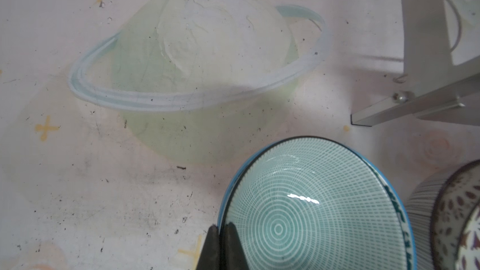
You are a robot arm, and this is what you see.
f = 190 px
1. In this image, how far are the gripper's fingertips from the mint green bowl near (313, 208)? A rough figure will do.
7 cm
